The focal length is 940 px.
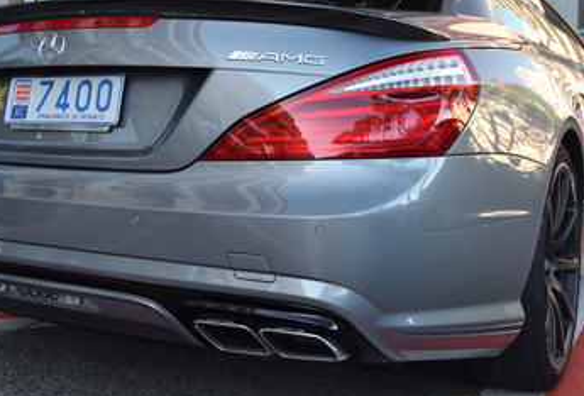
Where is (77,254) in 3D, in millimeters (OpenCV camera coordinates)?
(-551, 145, 2417)

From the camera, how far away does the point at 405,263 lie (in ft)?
7.53

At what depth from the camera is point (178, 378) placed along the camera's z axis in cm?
321

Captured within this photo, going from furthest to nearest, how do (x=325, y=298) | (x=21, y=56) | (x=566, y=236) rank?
(x=566, y=236) > (x=21, y=56) > (x=325, y=298)

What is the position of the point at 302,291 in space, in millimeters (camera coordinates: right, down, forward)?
(23, 218, 2222)

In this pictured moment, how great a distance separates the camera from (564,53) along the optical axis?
405 centimetres

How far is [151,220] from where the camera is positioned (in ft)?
7.64

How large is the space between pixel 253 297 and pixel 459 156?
2.05ft

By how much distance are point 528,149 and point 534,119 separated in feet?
0.41

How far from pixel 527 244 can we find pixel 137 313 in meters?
1.10

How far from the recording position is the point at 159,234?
91.3 inches

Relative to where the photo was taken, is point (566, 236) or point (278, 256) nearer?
point (278, 256)

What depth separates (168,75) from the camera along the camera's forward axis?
7.89 feet

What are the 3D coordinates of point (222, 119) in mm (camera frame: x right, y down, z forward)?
(-171, -194, 2319)

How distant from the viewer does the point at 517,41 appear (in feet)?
9.94

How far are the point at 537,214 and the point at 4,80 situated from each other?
5.19 feet

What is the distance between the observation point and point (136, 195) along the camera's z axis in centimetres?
235

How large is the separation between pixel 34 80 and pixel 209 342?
2.92 feet

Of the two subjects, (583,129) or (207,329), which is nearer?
(207,329)

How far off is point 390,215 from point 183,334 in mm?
600

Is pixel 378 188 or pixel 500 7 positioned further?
pixel 500 7

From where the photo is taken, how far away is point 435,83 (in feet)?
7.75

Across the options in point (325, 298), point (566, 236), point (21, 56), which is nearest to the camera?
point (325, 298)
